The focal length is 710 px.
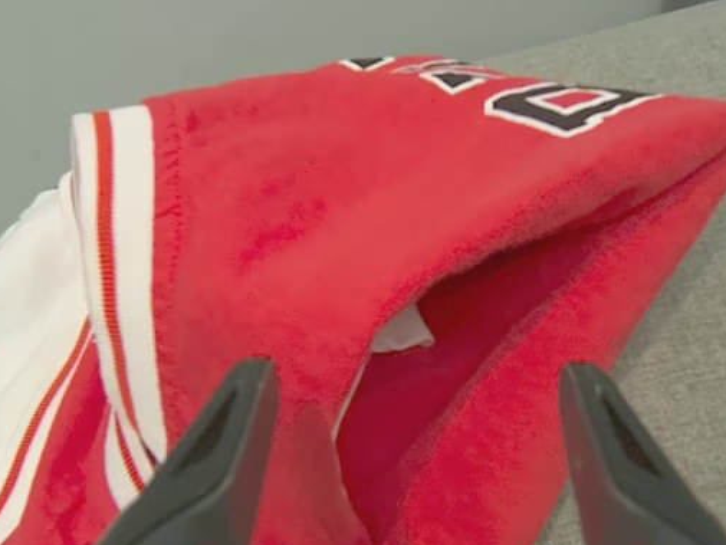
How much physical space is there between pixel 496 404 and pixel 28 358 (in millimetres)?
142

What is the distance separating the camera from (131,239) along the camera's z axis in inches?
5.76

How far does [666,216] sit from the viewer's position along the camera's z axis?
0.17m

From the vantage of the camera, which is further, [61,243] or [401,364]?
[61,243]

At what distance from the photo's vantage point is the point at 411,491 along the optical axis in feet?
0.48

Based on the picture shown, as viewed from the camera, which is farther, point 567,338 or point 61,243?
point 61,243

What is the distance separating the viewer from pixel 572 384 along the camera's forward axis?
0.10 m

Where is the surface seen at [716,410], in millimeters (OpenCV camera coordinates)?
(84, 32, 160)

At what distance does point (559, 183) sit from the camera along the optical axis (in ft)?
0.46

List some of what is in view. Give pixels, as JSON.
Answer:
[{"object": "garment", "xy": [338, 196]}]

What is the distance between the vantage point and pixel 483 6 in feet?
1.81

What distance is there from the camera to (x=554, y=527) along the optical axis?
0.15 m

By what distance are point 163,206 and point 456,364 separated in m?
0.07

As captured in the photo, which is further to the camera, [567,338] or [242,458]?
[567,338]

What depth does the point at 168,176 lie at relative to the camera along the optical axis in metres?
0.15

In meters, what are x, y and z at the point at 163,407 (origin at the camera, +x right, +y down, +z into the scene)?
(-0.040, 0.027, 0.139)

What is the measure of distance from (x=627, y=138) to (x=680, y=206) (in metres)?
0.03

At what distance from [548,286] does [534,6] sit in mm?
450
